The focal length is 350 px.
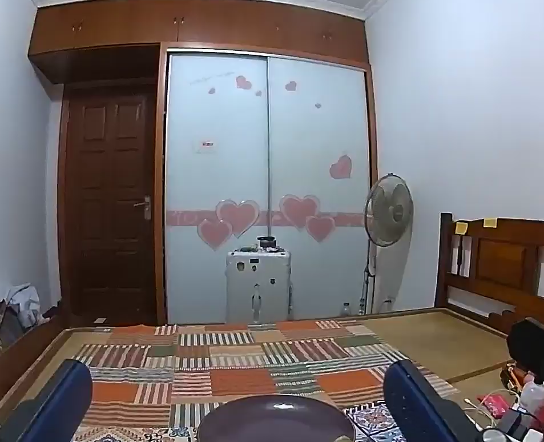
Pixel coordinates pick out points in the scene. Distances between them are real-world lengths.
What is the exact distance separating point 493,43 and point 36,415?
1.97 meters

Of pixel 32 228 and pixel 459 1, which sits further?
pixel 32 228

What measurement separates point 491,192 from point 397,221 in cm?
65.8

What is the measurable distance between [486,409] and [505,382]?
0.20m

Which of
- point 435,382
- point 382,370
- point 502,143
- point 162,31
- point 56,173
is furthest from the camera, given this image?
point 56,173

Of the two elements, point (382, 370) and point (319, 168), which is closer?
point (382, 370)

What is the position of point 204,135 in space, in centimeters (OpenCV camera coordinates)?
(-44.2, -58.5, 228.8)

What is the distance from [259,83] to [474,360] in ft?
6.99

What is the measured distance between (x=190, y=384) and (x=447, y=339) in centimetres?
104.0

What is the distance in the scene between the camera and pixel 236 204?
234.0cm

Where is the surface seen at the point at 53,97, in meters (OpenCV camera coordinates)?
(-1.876, -1.157, 2.525)

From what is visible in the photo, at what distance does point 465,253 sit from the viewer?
1.62m

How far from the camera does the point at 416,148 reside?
2.07 m

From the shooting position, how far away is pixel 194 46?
221.2 centimetres

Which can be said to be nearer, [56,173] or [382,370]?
[382,370]

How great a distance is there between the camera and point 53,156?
254.7 centimetres

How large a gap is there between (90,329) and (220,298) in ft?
3.60

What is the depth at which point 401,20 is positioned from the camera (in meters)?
2.07

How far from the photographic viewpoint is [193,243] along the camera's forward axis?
2.27 metres

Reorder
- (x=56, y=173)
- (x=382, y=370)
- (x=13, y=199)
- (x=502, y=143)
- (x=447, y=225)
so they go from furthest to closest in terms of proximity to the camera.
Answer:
1. (x=56, y=173)
2. (x=13, y=199)
3. (x=447, y=225)
4. (x=502, y=143)
5. (x=382, y=370)

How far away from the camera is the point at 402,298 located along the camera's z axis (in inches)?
86.54

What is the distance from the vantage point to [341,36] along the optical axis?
2.50m

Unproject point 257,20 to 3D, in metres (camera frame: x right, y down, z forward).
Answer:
(-0.072, -1.507, 2.326)
